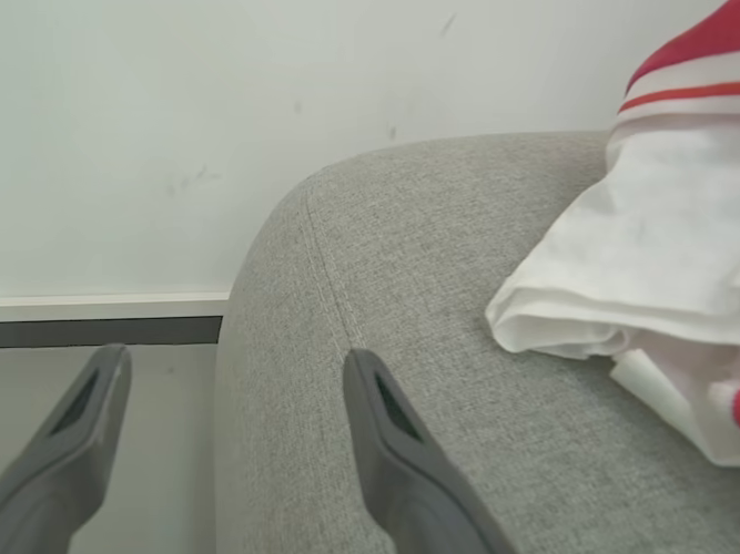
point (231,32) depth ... 0.46 m.
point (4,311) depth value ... 0.52 m.
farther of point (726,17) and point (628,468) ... Point (726,17).
